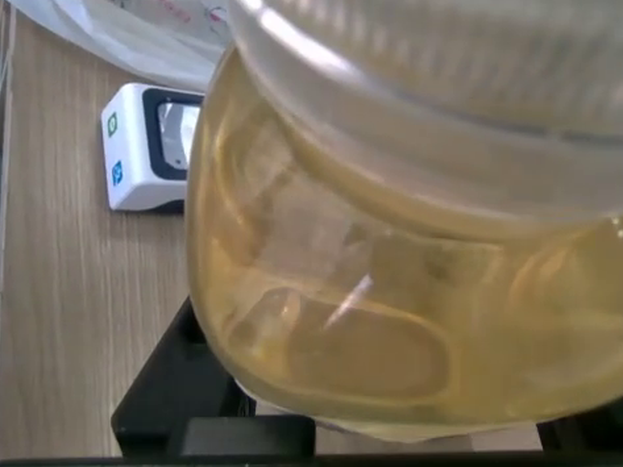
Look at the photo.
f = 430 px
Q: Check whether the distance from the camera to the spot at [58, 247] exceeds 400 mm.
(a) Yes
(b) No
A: b
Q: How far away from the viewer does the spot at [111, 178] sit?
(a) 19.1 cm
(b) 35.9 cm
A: b
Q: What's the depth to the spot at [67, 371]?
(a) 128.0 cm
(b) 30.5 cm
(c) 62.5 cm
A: b
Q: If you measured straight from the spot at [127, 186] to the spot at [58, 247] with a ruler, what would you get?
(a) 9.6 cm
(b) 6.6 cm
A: b
